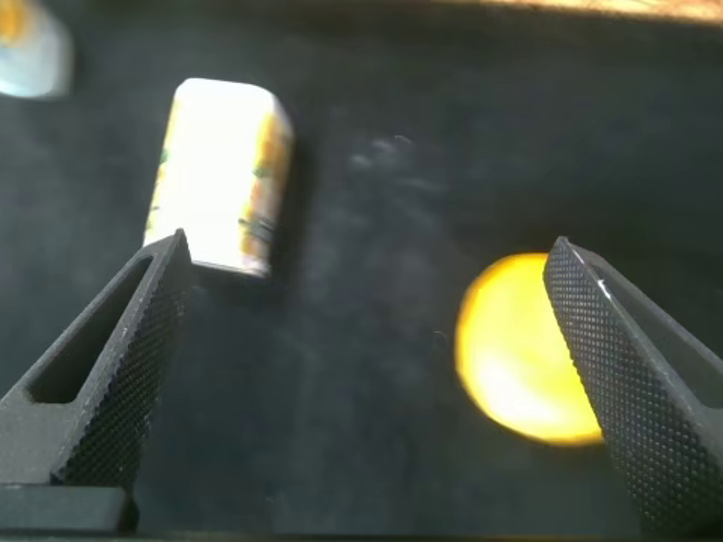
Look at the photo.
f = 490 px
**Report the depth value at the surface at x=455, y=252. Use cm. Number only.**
23.0

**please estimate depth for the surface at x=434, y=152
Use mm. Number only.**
236

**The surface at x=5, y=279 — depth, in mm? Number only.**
247

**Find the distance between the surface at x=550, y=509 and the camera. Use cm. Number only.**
21.4

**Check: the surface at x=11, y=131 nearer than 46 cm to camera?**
Yep.

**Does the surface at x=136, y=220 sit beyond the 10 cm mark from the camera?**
Yep.

